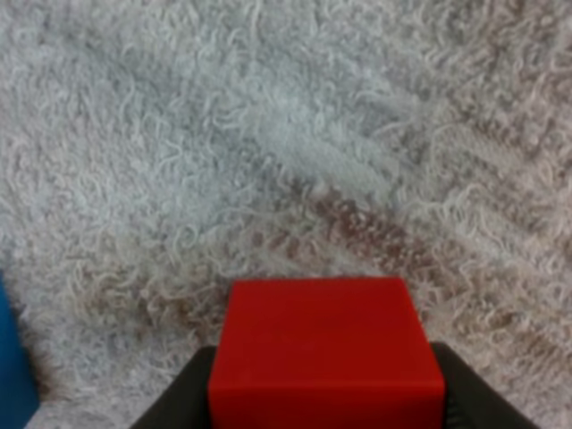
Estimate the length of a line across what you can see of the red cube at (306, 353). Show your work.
Physical size ~ 3.5 cm
Edges: (216, 353), (433, 353)
Size in the image = 433 - 216 = 217 px
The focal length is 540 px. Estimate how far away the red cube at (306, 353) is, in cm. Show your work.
Depth = focal length * physical size / size in the image = 540 * 3.5 / 217 = 8.7 cm
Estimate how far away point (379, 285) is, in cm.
10.9
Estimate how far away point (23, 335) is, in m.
0.131
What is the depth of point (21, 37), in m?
0.101
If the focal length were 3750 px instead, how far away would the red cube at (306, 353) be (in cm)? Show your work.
Depth = focal length * physical size / size in the image = 3750 * 3.5 / 217 = 60.5 cm
